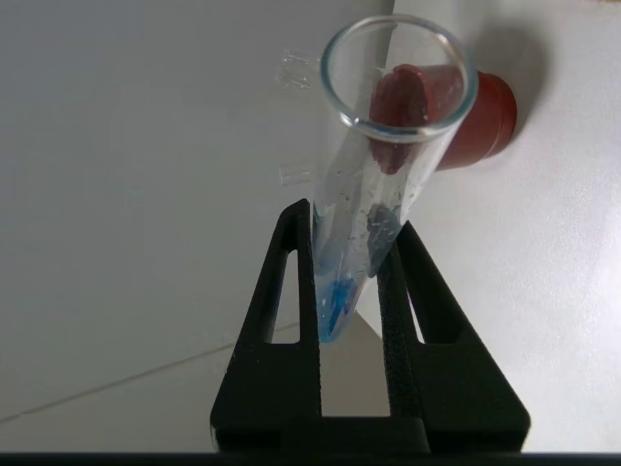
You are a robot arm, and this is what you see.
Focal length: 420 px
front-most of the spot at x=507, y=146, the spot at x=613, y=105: spot at x=613, y=105
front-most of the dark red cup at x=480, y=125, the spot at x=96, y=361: dark red cup at x=480, y=125
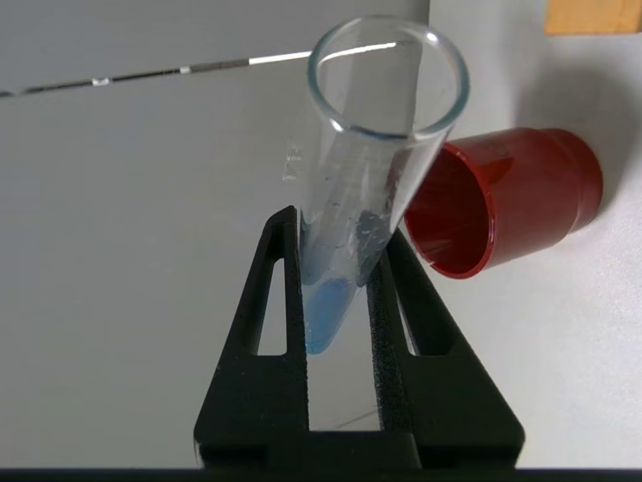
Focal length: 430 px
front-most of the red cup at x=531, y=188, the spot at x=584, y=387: red cup at x=531, y=188
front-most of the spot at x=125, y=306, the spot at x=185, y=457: spot at x=125, y=306
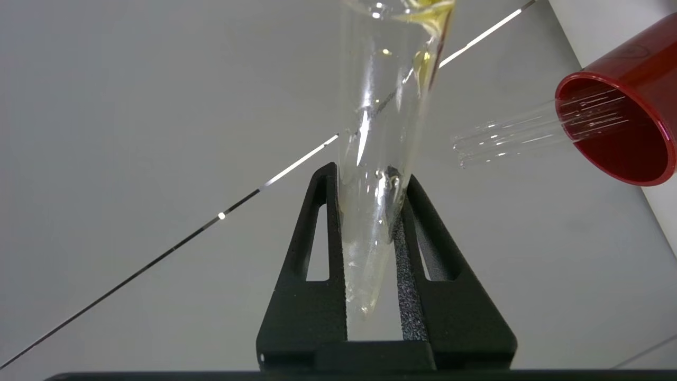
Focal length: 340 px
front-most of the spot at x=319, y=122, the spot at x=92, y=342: spot at x=319, y=122
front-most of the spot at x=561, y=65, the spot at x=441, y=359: spot at x=441, y=359
